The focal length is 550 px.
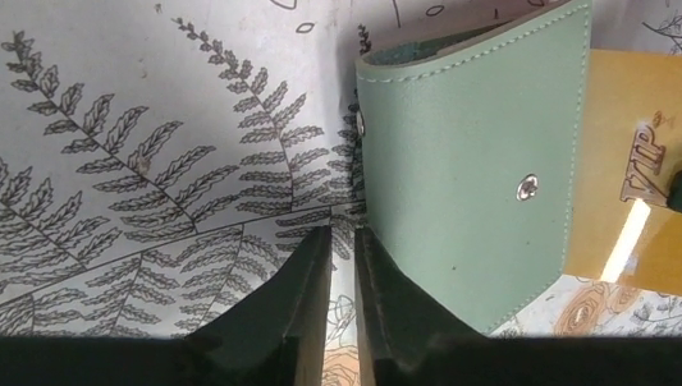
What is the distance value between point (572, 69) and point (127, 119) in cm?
11.8

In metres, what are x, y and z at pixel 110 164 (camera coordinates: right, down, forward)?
(-0.047, -0.006, 0.112)

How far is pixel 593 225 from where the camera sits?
186 millimetres

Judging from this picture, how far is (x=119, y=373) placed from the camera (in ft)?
0.108

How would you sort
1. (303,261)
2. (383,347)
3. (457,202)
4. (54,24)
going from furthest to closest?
(457,202), (303,261), (54,24), (383,347)

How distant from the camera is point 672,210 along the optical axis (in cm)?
17.6

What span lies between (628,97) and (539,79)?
0.039 metres

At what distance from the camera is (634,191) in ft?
0.581

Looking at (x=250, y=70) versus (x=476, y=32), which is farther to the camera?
(x=476, y=32)

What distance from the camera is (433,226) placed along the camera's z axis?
145 millimetres

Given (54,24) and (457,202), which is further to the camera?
(457,202)

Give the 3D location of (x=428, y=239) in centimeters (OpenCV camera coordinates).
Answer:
(2.3, 1.2, 14.6)

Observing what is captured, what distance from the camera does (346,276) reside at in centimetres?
16.4

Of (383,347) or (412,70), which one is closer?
(383,347)

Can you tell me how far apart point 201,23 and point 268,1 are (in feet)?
0.049

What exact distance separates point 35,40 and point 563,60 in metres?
0.127

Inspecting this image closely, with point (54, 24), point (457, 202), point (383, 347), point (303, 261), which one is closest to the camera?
point (383, 347)

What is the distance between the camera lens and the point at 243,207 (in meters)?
0.134

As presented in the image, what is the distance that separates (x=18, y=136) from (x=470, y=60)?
96 mm

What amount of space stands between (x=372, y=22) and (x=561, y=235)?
0.102 meters

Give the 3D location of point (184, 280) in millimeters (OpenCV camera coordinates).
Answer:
(-38, 21, 134)

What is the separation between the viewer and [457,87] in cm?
12.9

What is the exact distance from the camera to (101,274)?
0.399 feet
